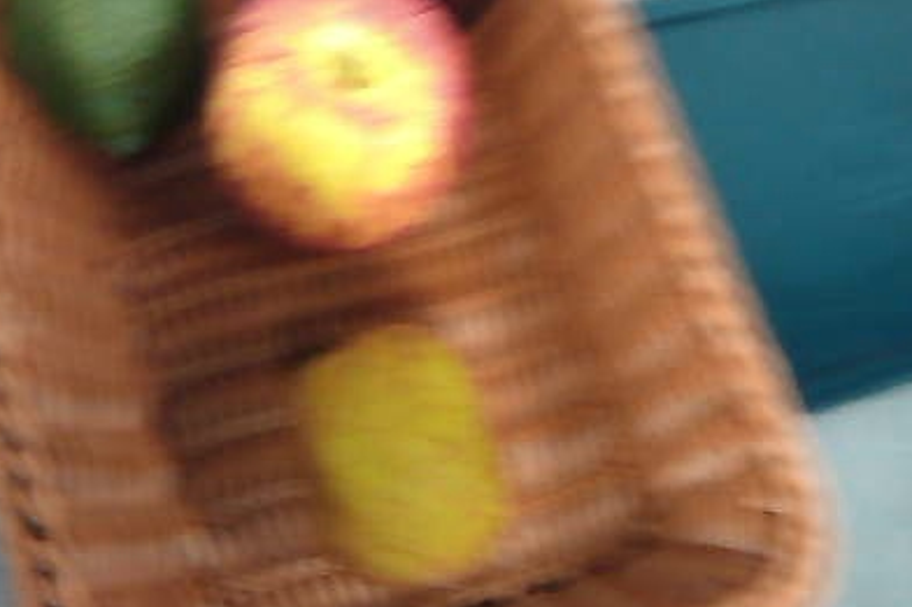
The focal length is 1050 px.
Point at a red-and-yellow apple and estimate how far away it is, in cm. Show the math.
Position in the image: (338, 101)
Edges: (214, 78), (466, 137)
Size in the image = sqrt((466 - 214)^2 + (137 - 78)^2) = 259 px
Actual size: about 6.6 cm
Distance = focal length * actual size / size in the image = 1050 * 6.6 / 259 = 26.8 cm
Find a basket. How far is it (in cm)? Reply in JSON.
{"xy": [131, 329], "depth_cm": 31.0}
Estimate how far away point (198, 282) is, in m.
0.32
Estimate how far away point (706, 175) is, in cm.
37.5
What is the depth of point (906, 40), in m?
0.41
